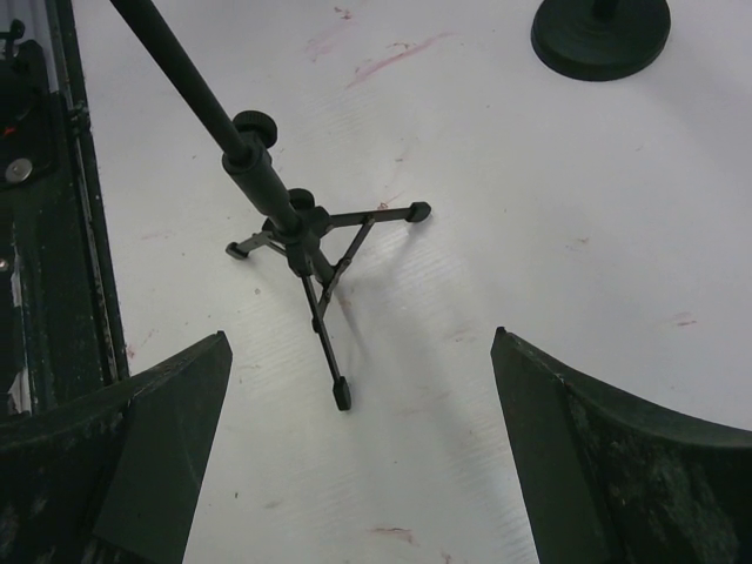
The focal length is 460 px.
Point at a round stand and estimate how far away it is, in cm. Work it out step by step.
Pixel: (599, 35)
Opposite edges: (531, 41), (666, 41)
Apparent size = 666 − 531 = 135 px
Physical size ≈ 10.6 cm
Depth = focal length × physical size / apparent size = 460 × 10.6 / 135 = 36.1 cm
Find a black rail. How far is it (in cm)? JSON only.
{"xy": [59, 235], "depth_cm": 42.3}
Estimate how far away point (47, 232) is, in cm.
42.6
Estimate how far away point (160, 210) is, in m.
0.41
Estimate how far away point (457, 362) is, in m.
0.32
